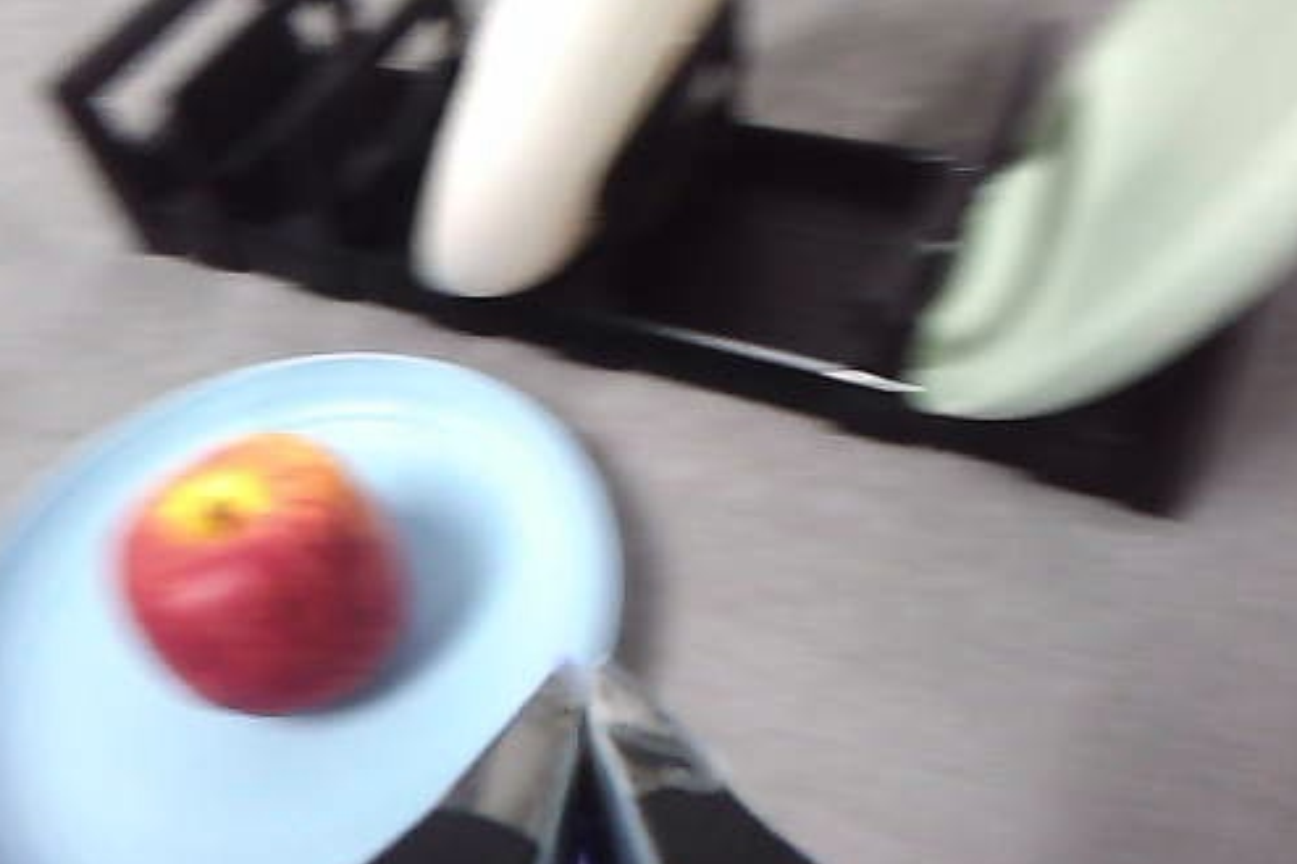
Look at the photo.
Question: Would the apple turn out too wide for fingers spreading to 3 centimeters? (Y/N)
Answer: Y

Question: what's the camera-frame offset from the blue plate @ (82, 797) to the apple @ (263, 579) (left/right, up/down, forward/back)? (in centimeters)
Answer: 6.2 to the right, 6.5 up and 4.2 back

